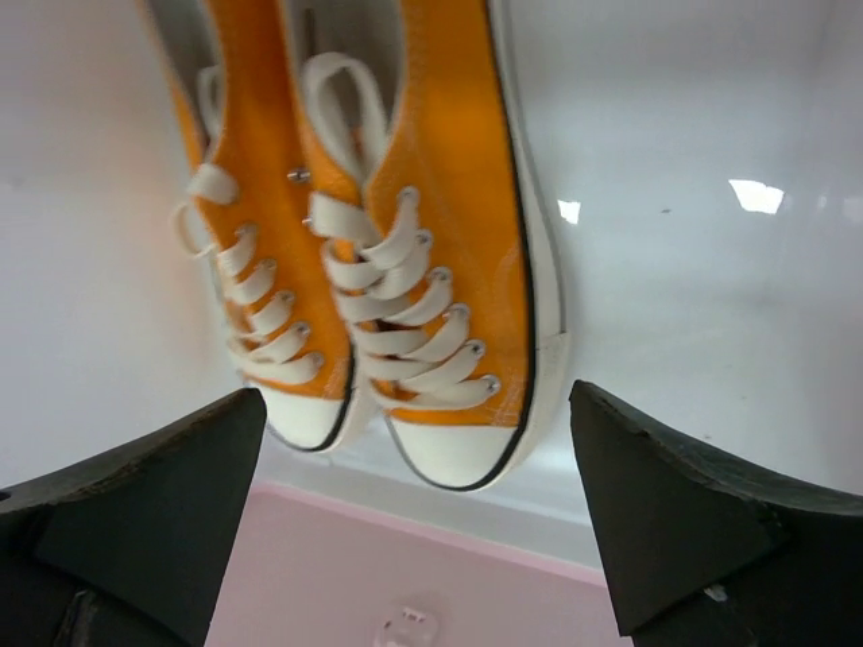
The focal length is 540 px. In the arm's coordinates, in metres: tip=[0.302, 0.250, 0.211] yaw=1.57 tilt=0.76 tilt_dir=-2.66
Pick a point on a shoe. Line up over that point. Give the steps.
Shoe: pixel (438, 252)
Going straight down, the gripper lands at: (469, 357)
Offset right in the picture ≈ -0.006 m
Offset up in the picture ≈ 0.038 m
Picture right, in the arm's axes = (cos(yaw), sin(yaw)) = (cos(1.57), sin(1.57)) = (0.001, 1.000)
Picture up, in the arm's axes = (-sin(yaw), cos(yaw)) = (-1.000, 0.001)
Move = offset right × picture right + offset up × picture up = -0.006 × (0.001, 1.000) + 0.038 × (-1.000, 0.001) = (-0.038, -0.006) m
Goal = tip + move = (0.302, 0.250) + (-0.038, -0.006) = (0.264, 0.244) m
Length of the move = √((-0.038)² + (-0.006)²) = 0.038 m
Lined up to begin with (within 0.02 m)? 0.038 ≥ 0.02, so no
